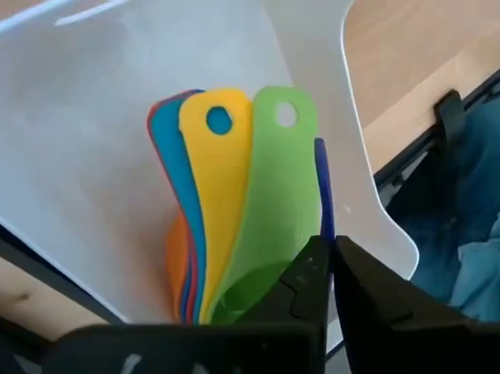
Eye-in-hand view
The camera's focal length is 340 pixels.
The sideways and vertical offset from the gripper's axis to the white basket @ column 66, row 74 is 4.6 inches left and 2.1 inches up.
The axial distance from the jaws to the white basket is 2.6 inches.
